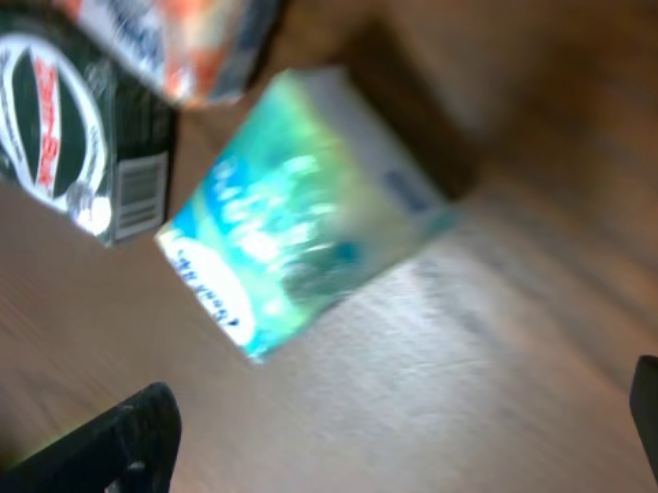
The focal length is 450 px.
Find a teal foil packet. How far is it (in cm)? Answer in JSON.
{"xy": [315, 206], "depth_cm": 9.9}
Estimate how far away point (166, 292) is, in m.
0.185
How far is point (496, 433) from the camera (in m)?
0.142
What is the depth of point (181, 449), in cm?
22.4
